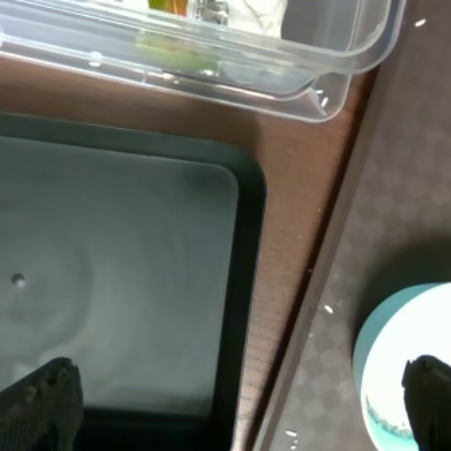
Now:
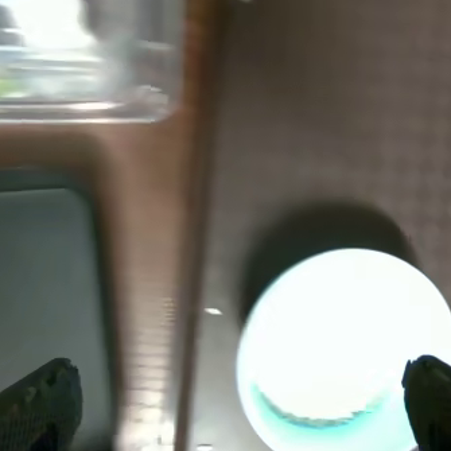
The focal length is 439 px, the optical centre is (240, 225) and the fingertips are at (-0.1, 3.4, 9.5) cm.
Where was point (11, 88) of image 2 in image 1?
[203, 64]
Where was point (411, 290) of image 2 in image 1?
out of view
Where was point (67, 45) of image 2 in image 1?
[262, 35]
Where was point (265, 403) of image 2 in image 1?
[367, 405]
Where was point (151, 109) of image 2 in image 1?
[315, 110]
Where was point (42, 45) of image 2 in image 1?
[241, 30]
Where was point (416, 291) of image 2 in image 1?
out of view
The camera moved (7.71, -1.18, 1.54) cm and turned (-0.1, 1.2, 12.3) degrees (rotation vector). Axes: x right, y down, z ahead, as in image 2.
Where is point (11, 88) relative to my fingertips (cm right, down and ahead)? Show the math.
Same point in image 1: (203, 64)
Lens distortion: small
Corrected for the turn = (203, 64) rotated by (0.1, -1.2, -12.3) degrees = (160, 75)
Shift in x = 160 - 11 = 149 px
Pixels from centre = 160 - 240 = -80 px
Depth = (focal length * move right - pixels from centre * move ahead) / shift = (439 * 7.71 - (-80) * 1.54) / 149 = (3384.69 - (-123.2)) / 149 = 3507.89 / 149 = 23.5 cm
Right of the camera: about -12.4 cm
Down from the camera: about -7.4 cm
From the fingertips = (right, down, depth) - fingertips = (-12.4, -7.4, 23.5) - (-0.1, 3.4, 9.5) = (-12.3, -10.8, 14.0) cm
Between the fingers? no
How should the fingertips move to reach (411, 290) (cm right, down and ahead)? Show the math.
Same point in image 1: out of view, so can't triangulate
Depth: about 24.2 cm
Right of the camera = (x - centre x) * depth / focal length = (411 - 240) * 24.2 / 439 = 9.4 cm
Down from the camera = (y - centre y) * depth / focal length = (290 - 225) * 24.2 / 439 = 3.6 cm
From the fingertips = (right, down, depth) - fingertips = (9.4, 3.6, 24.2) - (-0.1, 3.4, 9.5) = (9.5, 0.2, 14.7) cm
Between the fingers? no
